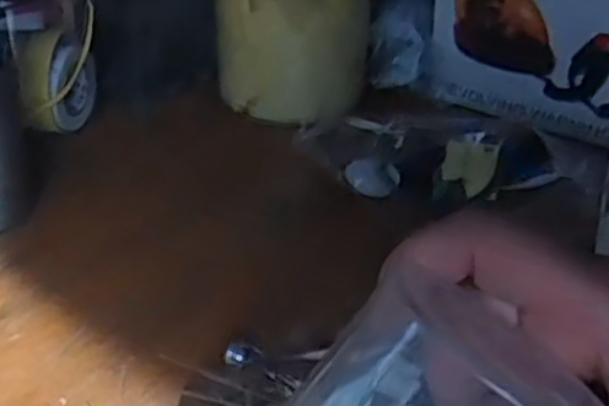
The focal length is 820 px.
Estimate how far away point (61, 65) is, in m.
0.62
